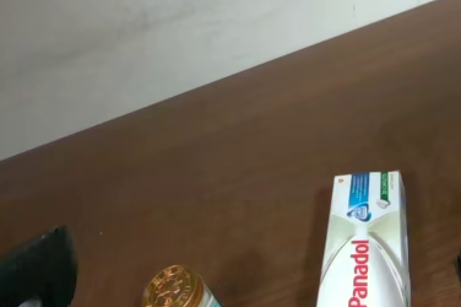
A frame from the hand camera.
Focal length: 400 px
**Question:** Which border of the frame, right or left, lies furthest from the box seen at <363, 285>?
**Answer:** left

**Question:** Right or left: which direction should I push the box seen at <363, 285> to close its gap with the photo's centre line?
**Answer:** left

